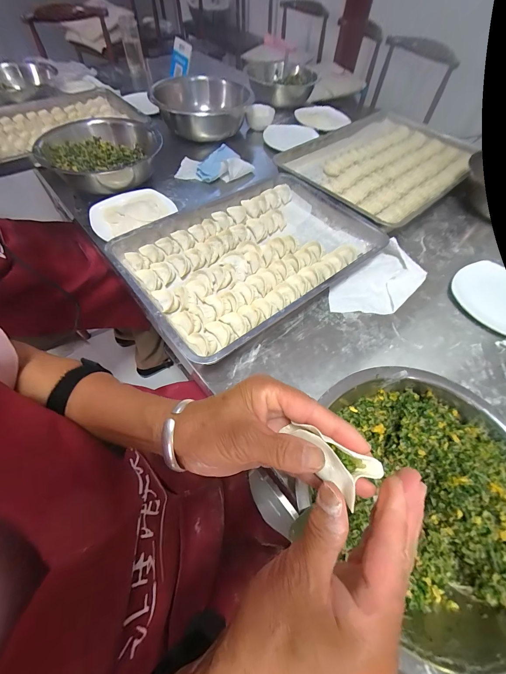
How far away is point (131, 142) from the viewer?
77.1 cm

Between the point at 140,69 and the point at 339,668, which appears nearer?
the point at 339,668

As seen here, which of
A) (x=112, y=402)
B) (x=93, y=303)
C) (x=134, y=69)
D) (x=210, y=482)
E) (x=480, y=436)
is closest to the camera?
(x=112, y=402)

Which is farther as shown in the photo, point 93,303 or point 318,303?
point 93,303

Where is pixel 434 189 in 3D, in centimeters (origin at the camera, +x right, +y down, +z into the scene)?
(48.6, -39.6, 73.8)

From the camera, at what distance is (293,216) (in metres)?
0.702

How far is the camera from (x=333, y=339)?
1.631ft

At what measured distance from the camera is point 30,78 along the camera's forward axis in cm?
100.9

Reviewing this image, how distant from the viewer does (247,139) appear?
0.996 m

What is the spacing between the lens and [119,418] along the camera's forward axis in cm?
22.9

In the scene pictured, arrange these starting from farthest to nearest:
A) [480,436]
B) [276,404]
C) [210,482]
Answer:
[210,482], [480,436], [276,404]

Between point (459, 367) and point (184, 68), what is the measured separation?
4.018 feet

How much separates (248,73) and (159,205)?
77.5cm

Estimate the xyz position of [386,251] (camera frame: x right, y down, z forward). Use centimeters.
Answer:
(28.7, -18.5, 59.4)

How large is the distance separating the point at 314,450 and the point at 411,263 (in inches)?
21.29

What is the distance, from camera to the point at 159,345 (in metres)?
0.948

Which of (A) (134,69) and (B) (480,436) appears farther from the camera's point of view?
(A) (134,69)

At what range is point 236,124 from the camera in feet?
2.754

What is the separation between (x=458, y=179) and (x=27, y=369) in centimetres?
99.2

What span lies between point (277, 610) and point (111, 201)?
0.798 metres

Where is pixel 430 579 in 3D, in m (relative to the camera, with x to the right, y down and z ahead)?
(0.200, 0.273, 0.310)

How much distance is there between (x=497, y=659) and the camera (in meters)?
0.239

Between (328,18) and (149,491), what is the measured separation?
2430 mm
